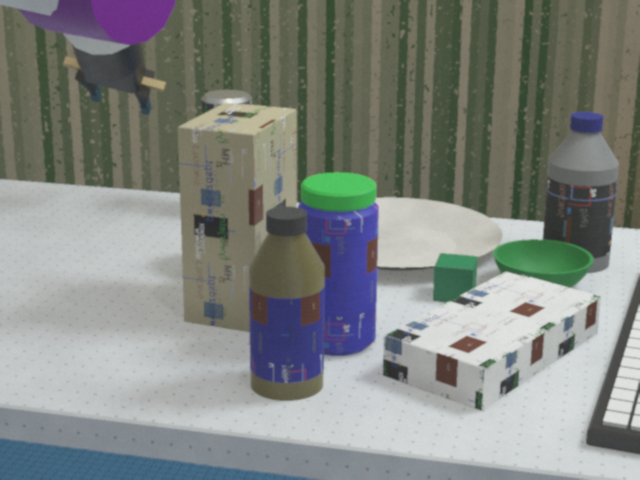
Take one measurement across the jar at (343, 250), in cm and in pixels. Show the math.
Real size ≈ 14.6 cm
Opposite edges: (333, 173), (358, 352)
Size in the image = √((358 - 333)² + (352 - 173)²) = 181 px
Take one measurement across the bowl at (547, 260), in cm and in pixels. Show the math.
Real size ≈ 9.2 cm
Opposite edges: (494, 249), (589, 269)
Size in the image = √((589 - 494)² + (269 - 249)²) = 97 px
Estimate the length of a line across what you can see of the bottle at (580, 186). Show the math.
Real size ≈ 12.5 cm
Opposite edges: (576, 245), (587, 112)
Size in the image = √((587 - 576)² + (245 - 112)²) = 133 px
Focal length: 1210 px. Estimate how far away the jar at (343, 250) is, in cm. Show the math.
Distance = focal length · real size / size in the image = 1210 · 14.6 / 181 = 97.6 cm
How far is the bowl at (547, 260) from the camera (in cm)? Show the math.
Distance = focal length · real size / size in the image = 1210 · 9.2 / 97 = 114.8 cm
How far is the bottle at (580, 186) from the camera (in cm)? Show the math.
Distance = focal length · real size / size in the image = 1210 · 12.5 / 133 = 113.7 cm
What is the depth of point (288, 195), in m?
1.048
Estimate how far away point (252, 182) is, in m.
0.971
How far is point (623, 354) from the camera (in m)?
0.949
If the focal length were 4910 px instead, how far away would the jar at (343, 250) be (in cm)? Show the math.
Distance = focal length · real size / size in the image = 4910 · 14.6 / 181 = 396.1 cm
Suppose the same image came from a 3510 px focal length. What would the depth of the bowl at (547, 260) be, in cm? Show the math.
Distance = focal length · real size / size in the image = 3510 · 9.2 / 97 = 332.9 cm
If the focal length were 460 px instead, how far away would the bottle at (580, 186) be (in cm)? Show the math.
Distance = focal length · real size / size in the image = 460 · 12.5 / 133 = 43.2 cm
